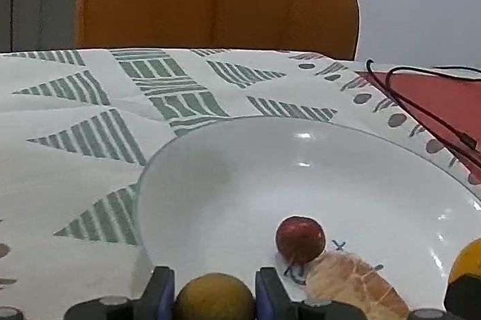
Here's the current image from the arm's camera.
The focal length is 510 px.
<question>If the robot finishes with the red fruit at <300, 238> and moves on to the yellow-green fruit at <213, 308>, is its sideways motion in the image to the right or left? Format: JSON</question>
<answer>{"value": "left"}</answer>
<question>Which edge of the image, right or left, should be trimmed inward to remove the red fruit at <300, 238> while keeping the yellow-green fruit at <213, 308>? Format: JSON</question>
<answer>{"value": "right"}</answer>
